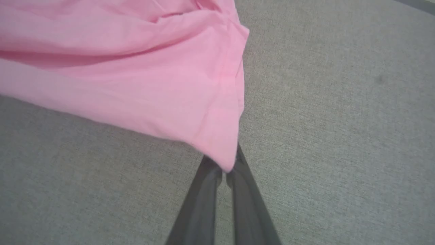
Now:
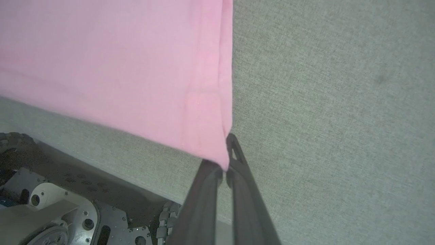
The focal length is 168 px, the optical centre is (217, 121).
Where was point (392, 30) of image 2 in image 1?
out of view
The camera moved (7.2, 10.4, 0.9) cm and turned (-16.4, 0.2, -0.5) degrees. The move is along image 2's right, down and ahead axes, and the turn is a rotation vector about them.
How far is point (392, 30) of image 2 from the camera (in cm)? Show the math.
In image 1: out of view, so can't triangulate
Depth by eye ≈ 14.4 cm
